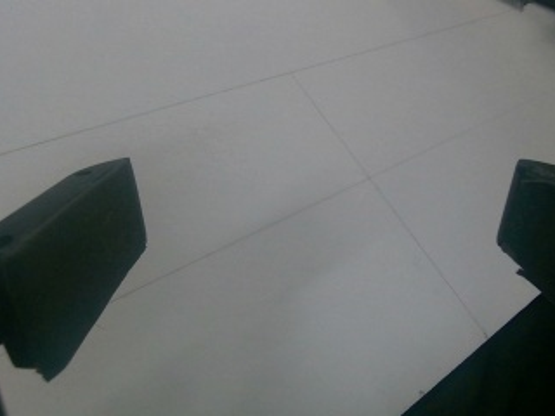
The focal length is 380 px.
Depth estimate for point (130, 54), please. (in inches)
9.3 inches.
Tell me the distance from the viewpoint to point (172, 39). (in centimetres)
24.9 centimetres.
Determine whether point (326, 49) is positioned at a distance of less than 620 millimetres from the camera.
Yes.
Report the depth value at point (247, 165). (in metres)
0.213 metres.
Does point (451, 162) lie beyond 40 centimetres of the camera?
No.
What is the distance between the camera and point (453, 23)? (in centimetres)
32.2 centimetres.
